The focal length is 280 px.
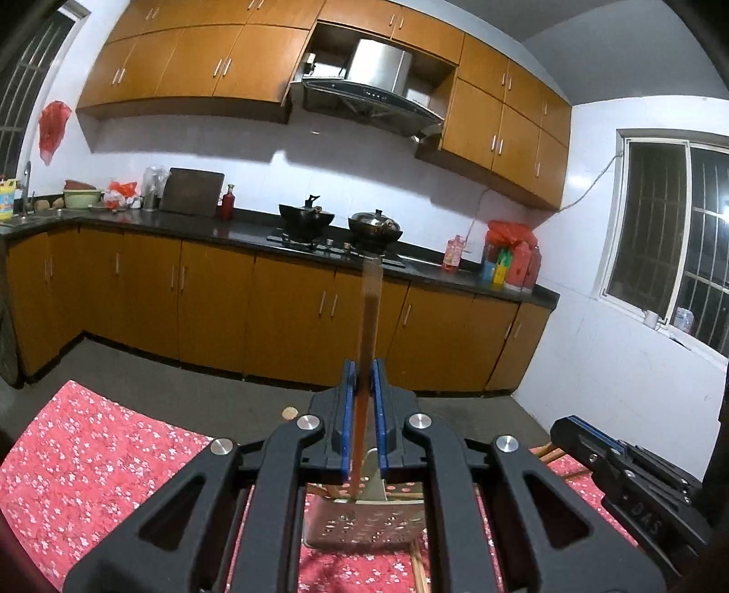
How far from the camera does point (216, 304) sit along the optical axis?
1.21m

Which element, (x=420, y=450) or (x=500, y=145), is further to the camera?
(x=500, y=145)

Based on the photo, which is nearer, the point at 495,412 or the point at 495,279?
the point at 495,412

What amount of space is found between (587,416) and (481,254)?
1.45 meters

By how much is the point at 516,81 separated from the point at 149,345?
286.6cm

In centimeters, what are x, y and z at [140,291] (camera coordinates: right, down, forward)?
(-113.6, -2.3, 109.6)

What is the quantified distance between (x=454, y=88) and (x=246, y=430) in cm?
214.3

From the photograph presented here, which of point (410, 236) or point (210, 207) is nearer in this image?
point (210, 207)

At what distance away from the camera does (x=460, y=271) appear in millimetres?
1918

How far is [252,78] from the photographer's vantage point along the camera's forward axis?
1065mm

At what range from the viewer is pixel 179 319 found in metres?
1.19

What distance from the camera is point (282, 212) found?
1.40 m

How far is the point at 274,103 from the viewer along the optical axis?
117.2 centimetres

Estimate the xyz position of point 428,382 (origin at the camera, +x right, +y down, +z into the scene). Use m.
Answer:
(0.394, 0.523, 1.625)

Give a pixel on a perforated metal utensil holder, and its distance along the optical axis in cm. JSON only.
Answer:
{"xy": [364, 524], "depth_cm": 20.5}

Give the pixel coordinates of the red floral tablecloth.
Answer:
(100, 456)

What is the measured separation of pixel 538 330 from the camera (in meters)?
1.71

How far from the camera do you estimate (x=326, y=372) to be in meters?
1.46

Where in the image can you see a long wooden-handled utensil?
(367, 337)

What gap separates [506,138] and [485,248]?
86.2 centimetres
